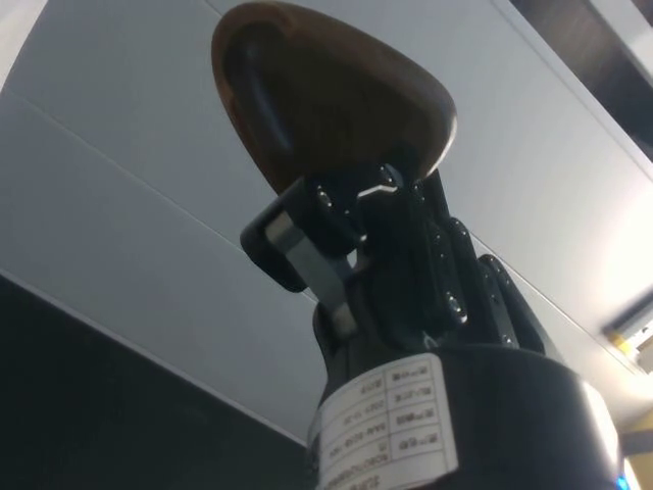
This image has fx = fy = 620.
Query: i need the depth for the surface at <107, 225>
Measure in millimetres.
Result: 1387 mm
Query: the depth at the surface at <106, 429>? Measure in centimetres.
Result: 145.2 cm
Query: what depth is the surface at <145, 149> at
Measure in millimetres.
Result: 1295 mm
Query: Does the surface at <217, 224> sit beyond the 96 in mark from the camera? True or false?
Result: False
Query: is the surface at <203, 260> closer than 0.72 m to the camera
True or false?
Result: False
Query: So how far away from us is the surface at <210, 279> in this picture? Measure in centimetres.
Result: 148.1 cm
